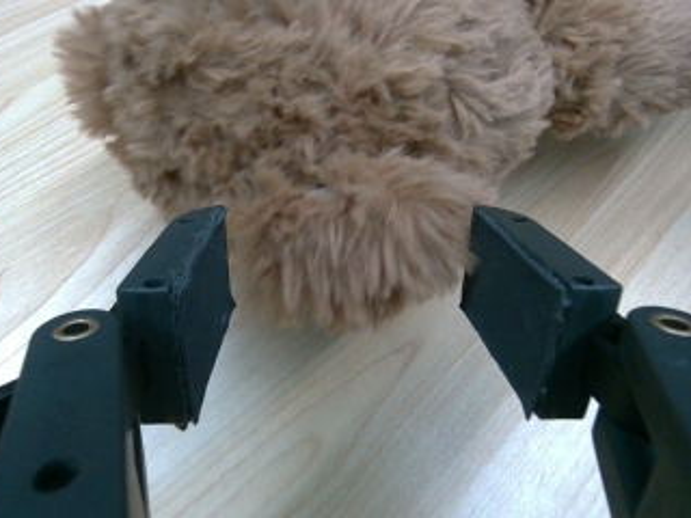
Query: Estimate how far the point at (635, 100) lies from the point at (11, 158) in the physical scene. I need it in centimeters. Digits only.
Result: 27.5
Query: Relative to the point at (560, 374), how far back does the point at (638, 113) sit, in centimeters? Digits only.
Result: 11.3
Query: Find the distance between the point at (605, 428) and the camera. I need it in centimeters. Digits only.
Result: 7.7
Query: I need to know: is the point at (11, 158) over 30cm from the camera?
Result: No.
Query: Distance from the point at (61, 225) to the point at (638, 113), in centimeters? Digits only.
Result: 24.5
